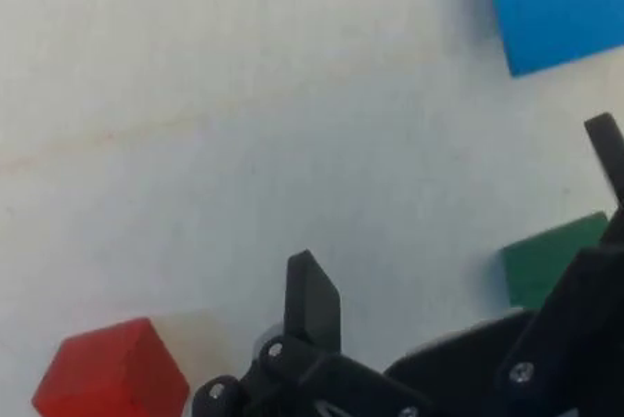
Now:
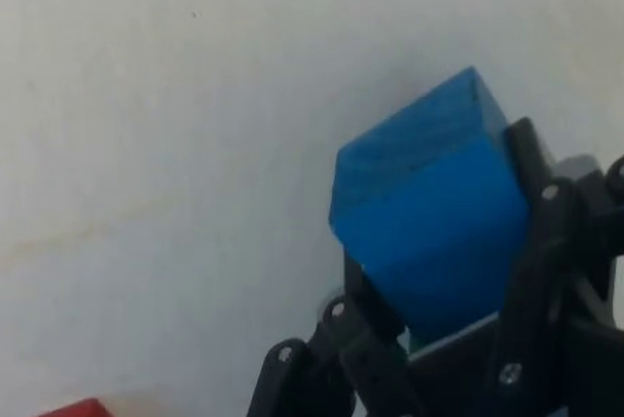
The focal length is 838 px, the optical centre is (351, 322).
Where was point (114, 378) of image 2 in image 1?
[171, 298]
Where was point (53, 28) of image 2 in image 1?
out of view
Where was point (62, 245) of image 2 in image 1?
[146, 138]
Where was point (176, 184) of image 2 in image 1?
[285, 78]
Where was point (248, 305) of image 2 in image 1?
[333, 225]
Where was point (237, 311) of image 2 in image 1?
[320, 230]
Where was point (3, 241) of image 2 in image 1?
[81, 127]
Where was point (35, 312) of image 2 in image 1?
[100, 213]
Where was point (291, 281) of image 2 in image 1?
[384, 202]
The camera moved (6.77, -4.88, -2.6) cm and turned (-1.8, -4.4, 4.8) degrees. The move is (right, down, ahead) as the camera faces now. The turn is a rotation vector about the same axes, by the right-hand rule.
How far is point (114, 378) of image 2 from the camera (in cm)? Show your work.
Match in image 1: (171, 298)
Lens distortion: small
Without the rotation = (171, 298) rotated by (1.8, 4.4, -4.8) degrees = (235, 284)
Disparity in x = 235 − 114 = 121 px
Pixels from centre = 235 − 351 = -116 px
Depth = (focal length × move right − pixels from centre × move ahead) ÷ disparity = (838 × 6.77 − (-116) × (-2.6)) ÷ 121 = (5673.26 − 301.6) ÷ 121 = 5371.66 ÷ 121 = 44.4 cm
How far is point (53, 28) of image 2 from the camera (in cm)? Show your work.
Match in image 1: out of view, so can't triangulate
Depth by eye ≈ 33.1 cm
